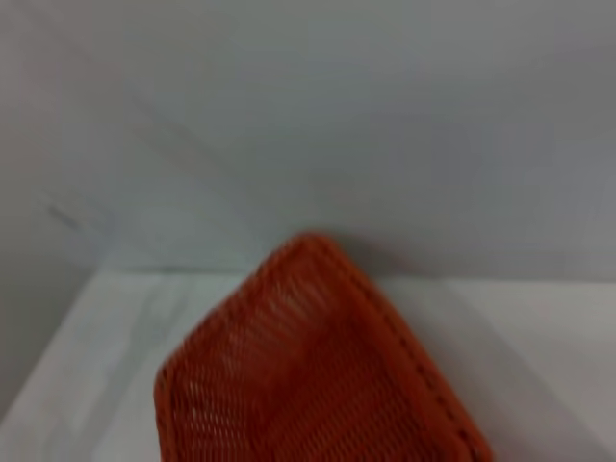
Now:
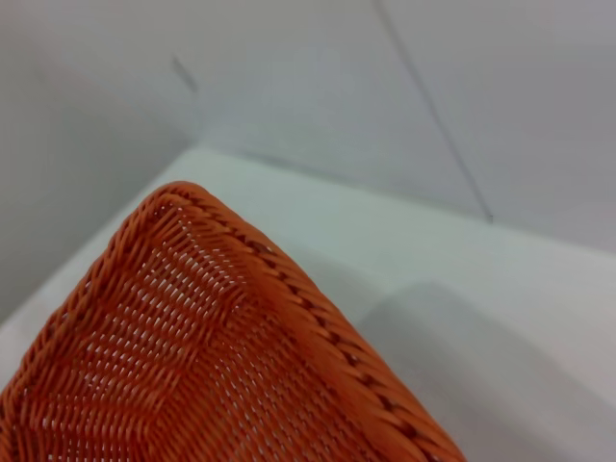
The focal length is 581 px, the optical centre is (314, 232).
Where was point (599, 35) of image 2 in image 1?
[339, 133]
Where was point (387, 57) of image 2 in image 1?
[212, 171]
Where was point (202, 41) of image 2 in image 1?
[66, 185]
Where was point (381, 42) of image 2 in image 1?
[203, 162]
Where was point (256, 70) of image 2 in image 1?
[119, 198]
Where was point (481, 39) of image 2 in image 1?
[269, 148]
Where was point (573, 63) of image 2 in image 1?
[334, 153]
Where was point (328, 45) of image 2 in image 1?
[166, 170]
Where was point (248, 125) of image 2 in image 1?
[133, 241]
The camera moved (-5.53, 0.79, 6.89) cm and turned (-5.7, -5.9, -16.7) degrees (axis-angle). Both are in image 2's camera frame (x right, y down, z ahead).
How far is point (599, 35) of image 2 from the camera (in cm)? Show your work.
In image 1: (339, 133)
Lens distortion: small
With the camera's turn undone = (339, 133) rotated by (5.7, 5.9, 16.7) degrees = (437, 92)
Parallax in x = 437 − 599 = -162 px
Pixels from centre = 437 − 314 = 123 px
Depth = (focal length × move right − pixels from centre × move ahead) / parallax = (581 × (-5.53) − 123 × 6.89) / (-162) = (-3212.93 − 847.47) / (-162) = -4060.4 / (-162) = 25.1 cm
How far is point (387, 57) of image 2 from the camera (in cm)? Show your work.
In image 1: (212, 171)
Lens distortion: small
With the camera's turn undone = (212, 171) rotated by (5.7, 5.9, 16.7) degrees = (301, 95)
Parallax in x = 301 − 387 = -86 px
Pixels from centre = 301 − 314 = -13 px
Depth = (focal length × move right − pixels from centre × move ahead) / parallax = (581 × (-5.53) − (-13) × 6.89) / (-86) = (-3212.93 − (-89.57)) / (-86) = -3123.36 / (-86) = 36.3 cm
